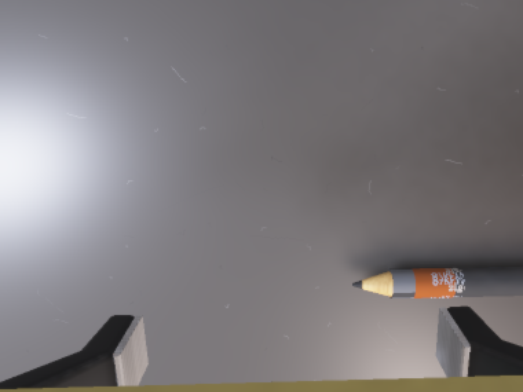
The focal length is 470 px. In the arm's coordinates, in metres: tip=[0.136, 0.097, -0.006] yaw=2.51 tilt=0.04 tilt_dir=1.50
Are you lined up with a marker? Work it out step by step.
Marker: at (481, 282)
Where the gripper would land: (285, 229)
Offset right in the image: about 0.091 m
Offset up in the image: about -0.025 m
Image right, in the arm's axes = (cos(yaw), sin(yaw)) = (cos(2.51), sin(2.51)) = (-0.807, 0.590)
Image up, in the arm's axes = (-sin(yaw), cos(yaw)) = (-0.590, -0.807)
Move = offset right * image right + offset up * image up = 0.091 * (-0.807, 0.590) + (-0.025) * (-0.590, -0.807) = (-0.059, 0.074) m
Target = tip + move = (0.136, 0.097) + (-0.059, 0.074) = (0.077, 0.171) m
Distance to move = sqrt((-0.059)^2 + 0.074^2) = 0.095 m
Lined up (within 0.02 m)? 0.095 >= 0.02, so no
